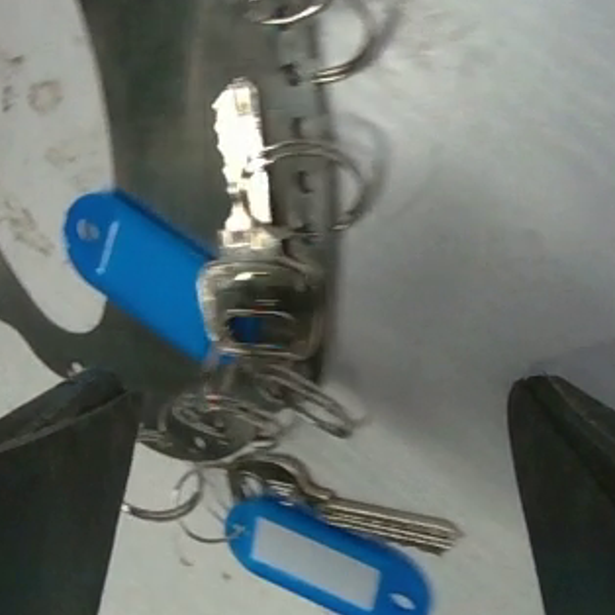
### If the blue-tagged key located at (353,574) got shoved away from the labelled blue tag located at (140,261), would it move to the right from the camera's view?
Yes.

### Which way should the wrist shift in the image, right or left, to go from hovering above the labelled blue tag located at (140,261) to hovering above the blue-tagged key located at (353,574)?
Right.

